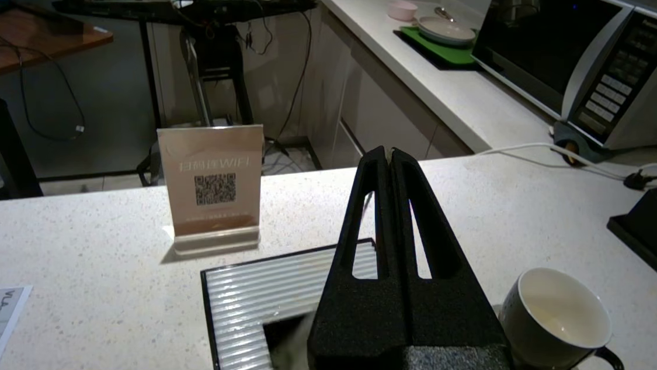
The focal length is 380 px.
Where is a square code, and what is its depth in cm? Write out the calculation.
Position in the image: (212, 184)
Endpoints: (195, 191), (236, 187)
Size in pixels = √((236 − 195)² + (191 − 187)²) = 41 px
Actual size ≈ 4.4 cm
Distance from the camera = focal length × actual size / size in pixels = 380 × 4.4 / 41 = 40.8 cm
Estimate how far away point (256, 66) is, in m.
1.725
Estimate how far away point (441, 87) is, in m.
0.977
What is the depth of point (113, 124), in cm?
169.6
